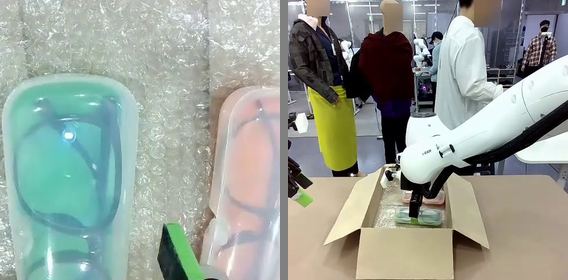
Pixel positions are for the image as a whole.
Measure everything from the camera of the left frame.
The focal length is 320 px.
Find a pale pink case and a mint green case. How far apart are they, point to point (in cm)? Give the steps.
Pale pink case: pixel (262, 171), depth ≈ 15.3 cm
Mint green case: pixel (68, 198), depth ≈ 14.5 cm
Gap in the image plane ≈ 10.1 cm
Depth gap = 15.3 − 14.5 = 0.8 cm
Distance = √(gap in the image plane² + depth gap²) = √(10.1² + 0.8²) = 10.1 cm
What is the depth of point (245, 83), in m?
0.17
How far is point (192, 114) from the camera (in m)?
0.17
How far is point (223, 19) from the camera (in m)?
0.15
